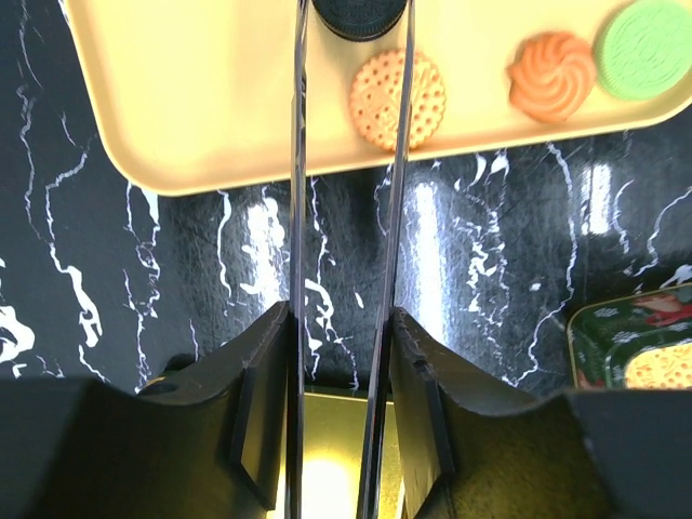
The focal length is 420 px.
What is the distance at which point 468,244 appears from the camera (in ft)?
0.780

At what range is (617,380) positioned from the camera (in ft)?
0.650

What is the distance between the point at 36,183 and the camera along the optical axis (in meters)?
0.239

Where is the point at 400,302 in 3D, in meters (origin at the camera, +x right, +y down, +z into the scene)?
(0.031, 0.023, 0.248)

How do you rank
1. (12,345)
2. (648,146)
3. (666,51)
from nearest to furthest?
1. (666,51)
2. (648,146)
3. (12,345)

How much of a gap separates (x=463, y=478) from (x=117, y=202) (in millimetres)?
242

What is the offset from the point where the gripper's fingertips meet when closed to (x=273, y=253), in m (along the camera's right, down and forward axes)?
(-0.041, -0.025, 0.095)

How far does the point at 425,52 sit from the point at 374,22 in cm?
3.2

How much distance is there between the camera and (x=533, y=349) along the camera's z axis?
252mm

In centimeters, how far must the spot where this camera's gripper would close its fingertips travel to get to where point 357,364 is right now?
11.9

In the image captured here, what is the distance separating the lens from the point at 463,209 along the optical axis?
0.233 meters

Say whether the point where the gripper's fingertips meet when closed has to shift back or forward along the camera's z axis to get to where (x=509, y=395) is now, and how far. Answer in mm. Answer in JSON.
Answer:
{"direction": "back", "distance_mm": 76}

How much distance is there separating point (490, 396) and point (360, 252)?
17.3 cm

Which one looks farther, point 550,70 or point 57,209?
point 57,209

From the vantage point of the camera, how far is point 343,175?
0.758ft

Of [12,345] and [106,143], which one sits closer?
[106,143]

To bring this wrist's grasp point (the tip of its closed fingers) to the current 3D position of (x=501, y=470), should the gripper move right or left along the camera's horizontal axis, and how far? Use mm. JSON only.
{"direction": "right", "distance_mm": 21}

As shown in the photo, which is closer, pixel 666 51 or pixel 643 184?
pixel 666 51

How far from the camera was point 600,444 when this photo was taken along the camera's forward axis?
0.033 meters

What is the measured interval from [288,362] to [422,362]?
5.3cm

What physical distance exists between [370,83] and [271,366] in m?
0.156

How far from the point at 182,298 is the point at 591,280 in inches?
9.46

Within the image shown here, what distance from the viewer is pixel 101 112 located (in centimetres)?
21.5

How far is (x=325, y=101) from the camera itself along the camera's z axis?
0.716ft

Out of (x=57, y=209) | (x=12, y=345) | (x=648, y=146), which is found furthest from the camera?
(x=12, y=345)

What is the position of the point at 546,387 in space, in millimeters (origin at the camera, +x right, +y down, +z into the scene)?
(123, 77, 258)

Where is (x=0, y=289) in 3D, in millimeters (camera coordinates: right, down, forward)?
(-213, 16, 256)
